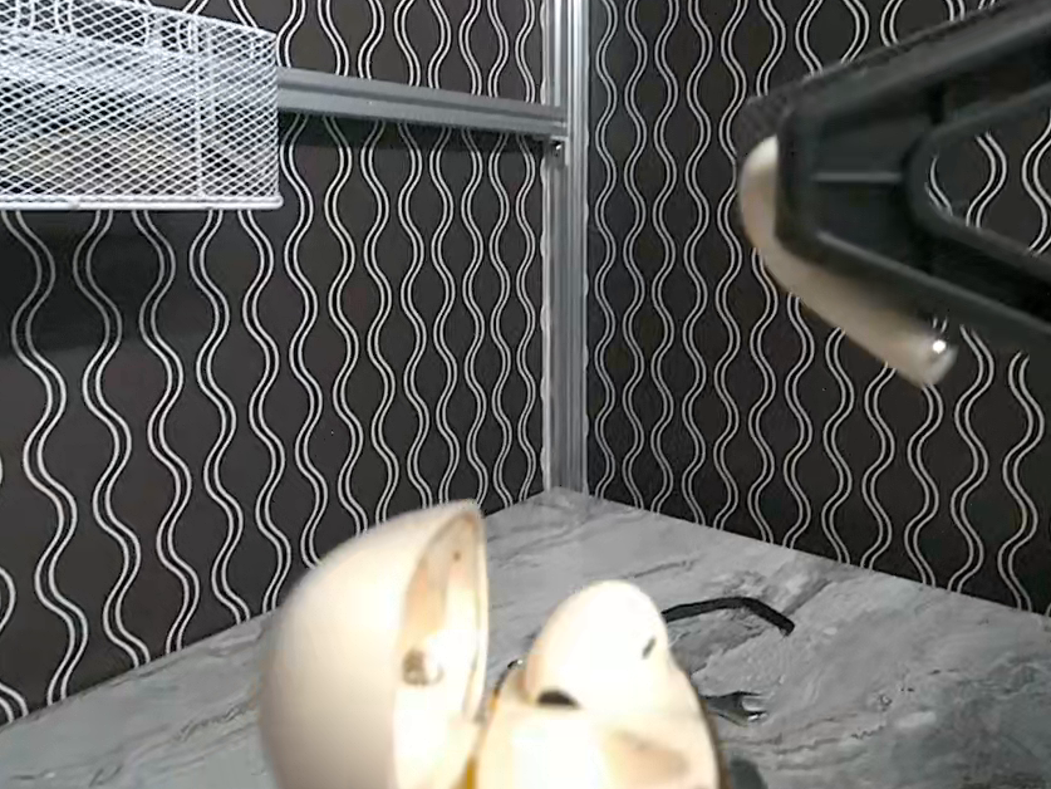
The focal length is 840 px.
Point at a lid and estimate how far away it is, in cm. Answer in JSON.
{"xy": [372, 679], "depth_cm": 6.9}
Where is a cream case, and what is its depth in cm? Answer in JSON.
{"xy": [573, 768], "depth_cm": 7.0}
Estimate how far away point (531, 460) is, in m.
1.029
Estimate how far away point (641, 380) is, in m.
0.994
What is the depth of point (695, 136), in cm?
91.1
